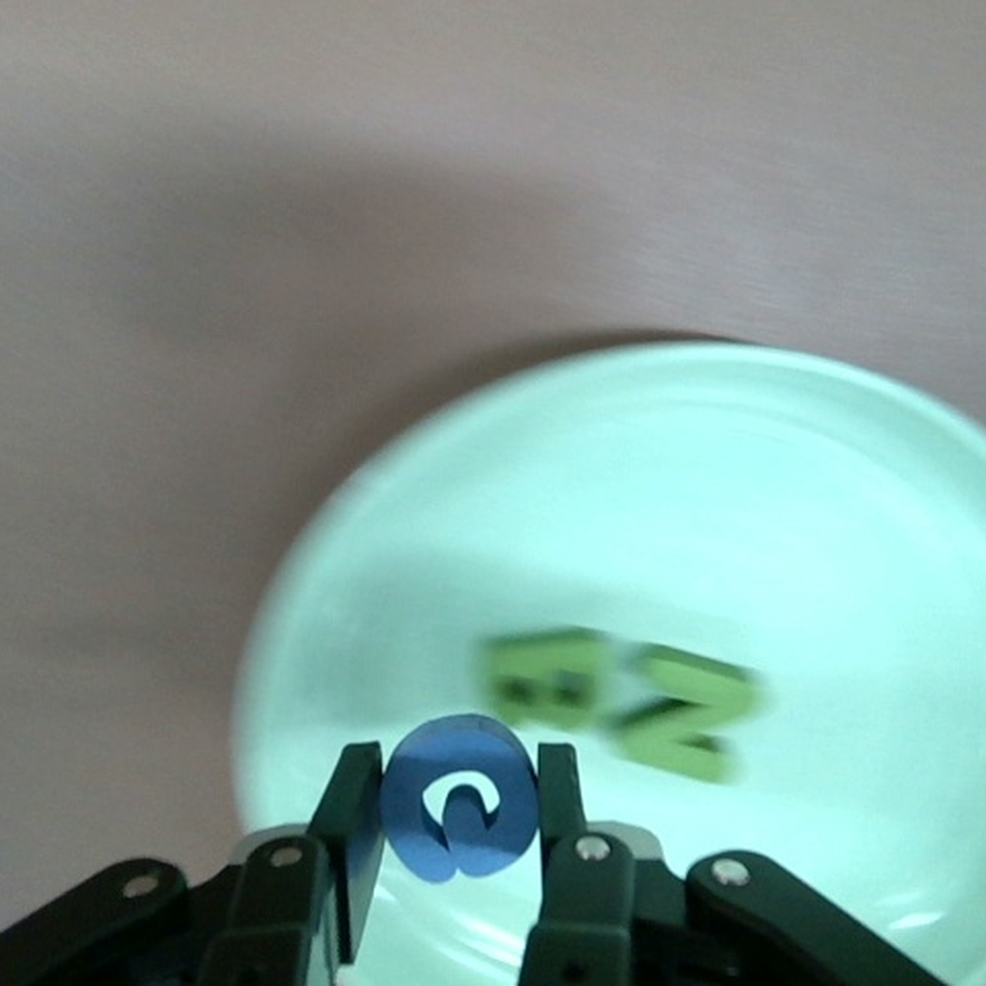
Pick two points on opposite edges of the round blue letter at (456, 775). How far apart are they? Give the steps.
Physical size ≈ 3.0 cm
Edges: (448, 718), (470, 875)
Size in pixels = √((470 − 448)² + (875 − 718)²) = 159 px
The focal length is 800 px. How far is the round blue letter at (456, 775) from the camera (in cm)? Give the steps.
Distance from the camera = focal length × physical size ÷ size in pixels = 800 × 3.0 ÷ 159 = 15.1 cm
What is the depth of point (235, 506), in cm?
18.8
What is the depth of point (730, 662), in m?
0.20
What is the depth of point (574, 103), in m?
0.17
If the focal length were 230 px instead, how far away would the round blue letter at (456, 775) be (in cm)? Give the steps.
Distance from the camera = focal length × physical size ÷ size in pixels = 230 × 3.0 ÷ 159 = 4.3 cm
